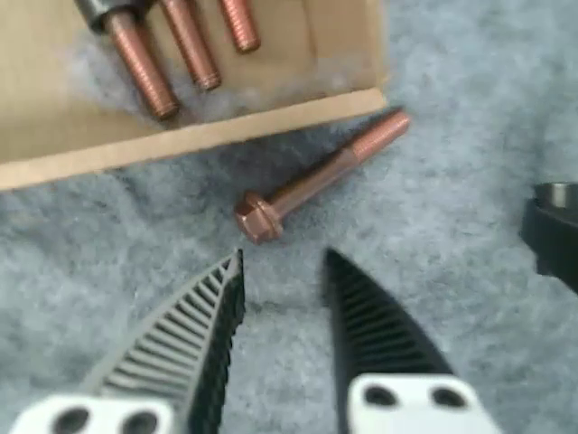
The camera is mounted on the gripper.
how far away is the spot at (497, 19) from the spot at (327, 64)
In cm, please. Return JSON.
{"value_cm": 6.4}
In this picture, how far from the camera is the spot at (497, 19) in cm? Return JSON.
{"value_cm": 14.8}
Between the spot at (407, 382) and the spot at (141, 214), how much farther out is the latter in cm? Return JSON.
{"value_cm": 6.2}
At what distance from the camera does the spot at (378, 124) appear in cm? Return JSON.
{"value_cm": 14.3}
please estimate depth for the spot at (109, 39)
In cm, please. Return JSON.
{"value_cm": 13.2}
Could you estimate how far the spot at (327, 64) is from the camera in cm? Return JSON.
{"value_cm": 14.4}
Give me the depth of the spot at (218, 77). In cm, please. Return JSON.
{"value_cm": 13.7}
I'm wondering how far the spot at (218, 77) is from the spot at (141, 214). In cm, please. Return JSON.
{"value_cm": 5.3}
